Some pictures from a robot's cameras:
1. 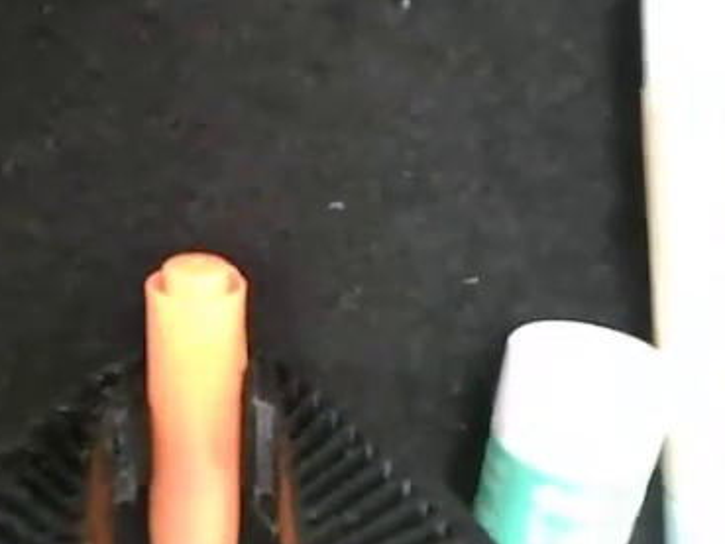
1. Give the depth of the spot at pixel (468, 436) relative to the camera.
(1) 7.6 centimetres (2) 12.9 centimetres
(2) 12.9 centimetres
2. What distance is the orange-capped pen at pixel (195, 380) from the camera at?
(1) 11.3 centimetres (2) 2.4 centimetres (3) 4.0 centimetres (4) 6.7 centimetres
(1) 11.3 centimetres
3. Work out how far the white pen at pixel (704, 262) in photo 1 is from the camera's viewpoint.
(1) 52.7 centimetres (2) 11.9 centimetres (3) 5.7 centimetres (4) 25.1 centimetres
(2) 11.9 centimetres
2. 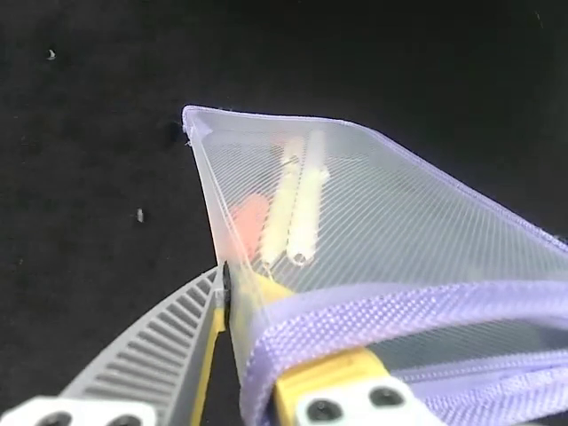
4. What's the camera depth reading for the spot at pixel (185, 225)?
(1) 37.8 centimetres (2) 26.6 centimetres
(2) 26.6 centimetres
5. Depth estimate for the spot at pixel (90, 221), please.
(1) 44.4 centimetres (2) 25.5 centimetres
(2) 25.5 centimetres
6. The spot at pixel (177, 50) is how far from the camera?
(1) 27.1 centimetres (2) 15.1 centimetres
(1) 27.1 centimetres
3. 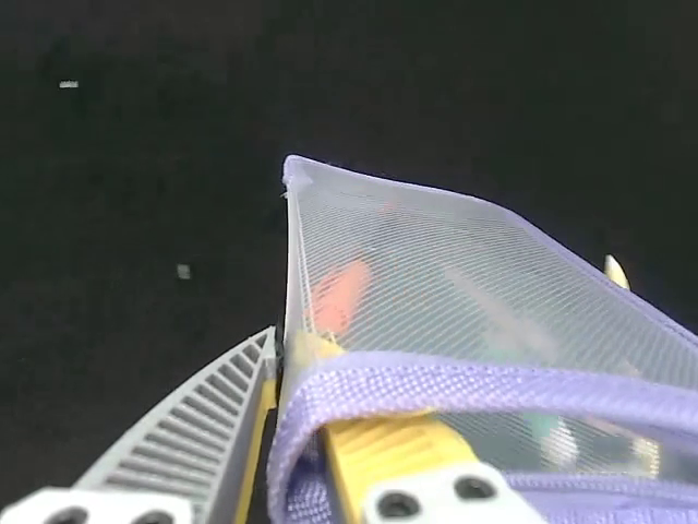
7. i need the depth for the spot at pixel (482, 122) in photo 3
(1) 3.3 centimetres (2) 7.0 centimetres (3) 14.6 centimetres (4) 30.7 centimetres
(4) 30.7 centimetres
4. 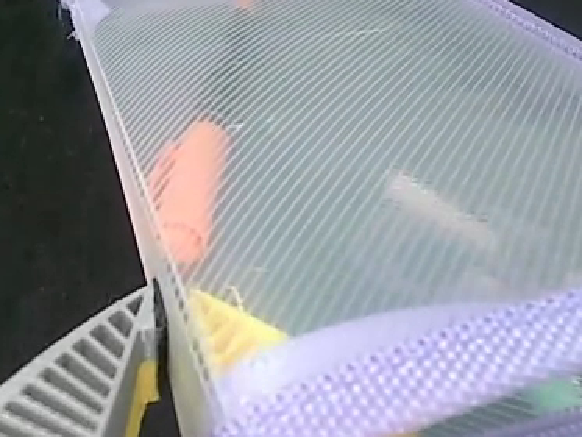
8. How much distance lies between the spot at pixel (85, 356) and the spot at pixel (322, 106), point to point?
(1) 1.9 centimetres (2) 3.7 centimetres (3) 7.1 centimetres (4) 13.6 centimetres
(4) 13.6 centimetres
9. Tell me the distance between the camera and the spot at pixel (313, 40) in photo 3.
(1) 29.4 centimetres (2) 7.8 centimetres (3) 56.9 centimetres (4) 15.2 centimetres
(1) 29.4 centimetres
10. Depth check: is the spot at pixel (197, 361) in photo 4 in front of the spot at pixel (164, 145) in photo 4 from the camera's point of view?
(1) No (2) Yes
(2) Yes
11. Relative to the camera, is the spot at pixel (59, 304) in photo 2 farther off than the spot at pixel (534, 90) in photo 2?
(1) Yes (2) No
(2) No
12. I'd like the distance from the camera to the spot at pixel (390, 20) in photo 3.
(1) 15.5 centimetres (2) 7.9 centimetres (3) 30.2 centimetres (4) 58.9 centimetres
(3) 30.2 centimetres
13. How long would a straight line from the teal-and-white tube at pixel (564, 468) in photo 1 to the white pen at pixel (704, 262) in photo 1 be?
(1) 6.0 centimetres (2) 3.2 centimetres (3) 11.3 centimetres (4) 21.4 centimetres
(2) 3.2 centimetres
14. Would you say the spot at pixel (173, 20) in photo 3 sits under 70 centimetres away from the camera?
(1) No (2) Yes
(2) Yes
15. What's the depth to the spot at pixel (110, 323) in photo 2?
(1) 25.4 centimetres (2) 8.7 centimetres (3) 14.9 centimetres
(1) 25.4 centimetres
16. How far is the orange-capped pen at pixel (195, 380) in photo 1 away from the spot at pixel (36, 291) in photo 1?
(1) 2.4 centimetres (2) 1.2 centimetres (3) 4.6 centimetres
(1) 2.4 centimetres
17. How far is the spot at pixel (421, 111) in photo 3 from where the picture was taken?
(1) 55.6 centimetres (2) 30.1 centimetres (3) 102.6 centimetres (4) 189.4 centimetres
(2) 30.1 centimetres
